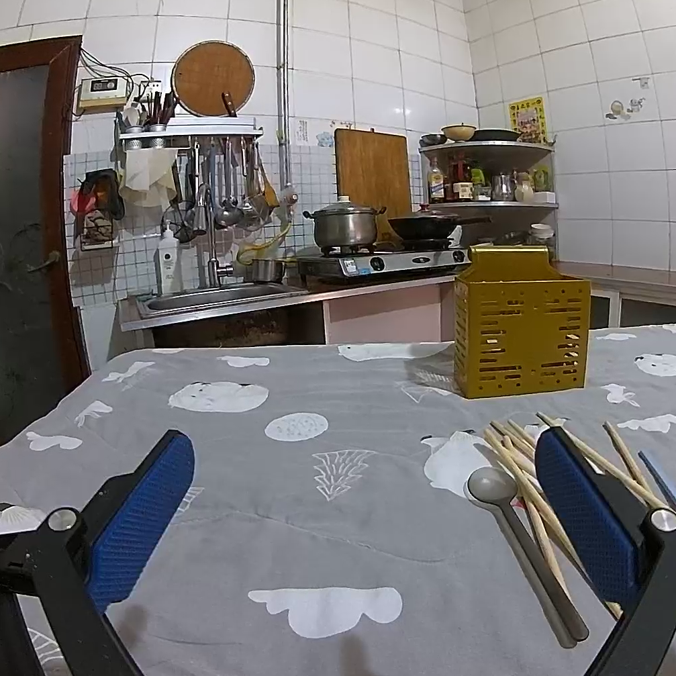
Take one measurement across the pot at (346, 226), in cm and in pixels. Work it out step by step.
Physical size ≈ 25.1 cm
Edge pixels: (313, 229), (377, 217)
Apparent size = √((377 − 313)² + (229 − 217)²) = 65 px
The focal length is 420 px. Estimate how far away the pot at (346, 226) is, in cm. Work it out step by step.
Distance from the camera = focal length × physical size ÷ apparent size = 420 × 25.1 ÷ 65 = 162.2 cm
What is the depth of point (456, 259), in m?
1.703
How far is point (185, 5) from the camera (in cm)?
133.9
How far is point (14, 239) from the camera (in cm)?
116.9
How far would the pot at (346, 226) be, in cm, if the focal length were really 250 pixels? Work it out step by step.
Distance from the camera = focal length × physical size ÷ apparent size = 250 × 25.1 ÷ 65 = 96.5 cm
